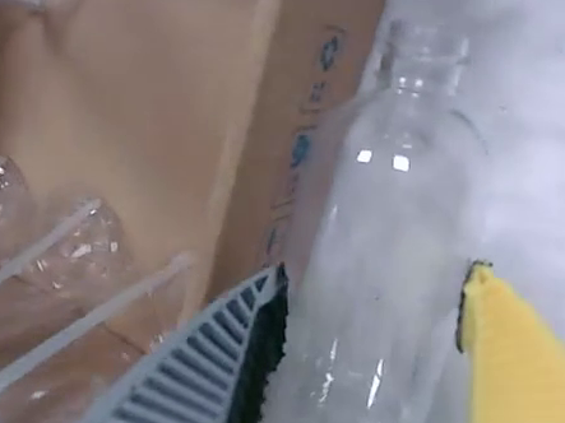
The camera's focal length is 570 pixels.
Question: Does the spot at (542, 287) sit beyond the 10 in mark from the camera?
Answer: No.

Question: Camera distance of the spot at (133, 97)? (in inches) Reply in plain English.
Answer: The distance from the camera to the spot at (133, 97) is 7.9 in.

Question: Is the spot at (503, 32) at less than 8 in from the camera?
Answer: Yes.

